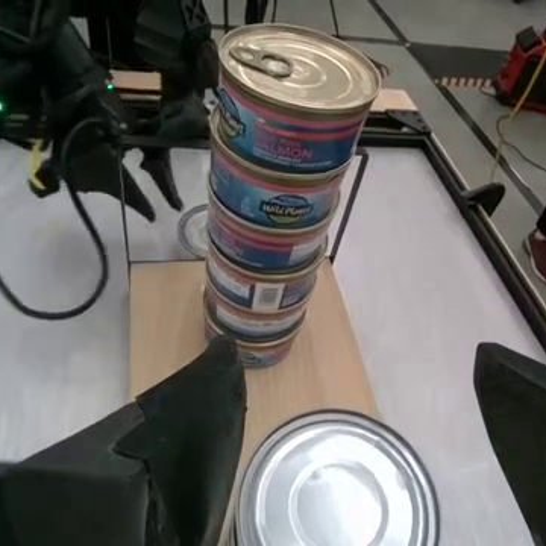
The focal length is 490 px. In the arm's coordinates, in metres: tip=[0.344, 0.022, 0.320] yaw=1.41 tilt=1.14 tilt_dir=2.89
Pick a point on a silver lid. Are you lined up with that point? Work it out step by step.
Silver lid: at (335, 490)
Going straight down, the gripper lands at: (285, 535)
Gap right in the image ≈ 0.020 m
Gap up in the image ≈ 0.018 m
Image right, in the arm's axes = (cos(yaw), sin(yaw)) = (cos(1.41), sin(1.41)) = (0.160, 0.987)
Image up, in the arm's axes = (-sin(yaw), cos(yaw)) = (-0.987, 0.160)
Move = gap right × image right + gap up × image up = 0.020 × (0.160, 0.987) + 0.018 × (-0.987, 0.160) = (-0.015, 0.023) m
Target = tip + move = (0.344, 0.022) + (-0.015, 0.023) = (0.329, 0.045) m
Length of the move = √((-0.015)² + 0.023²) = 0.027 m
Lined up (within 0.02 m)? 0.027 ≥ 0.02, so no
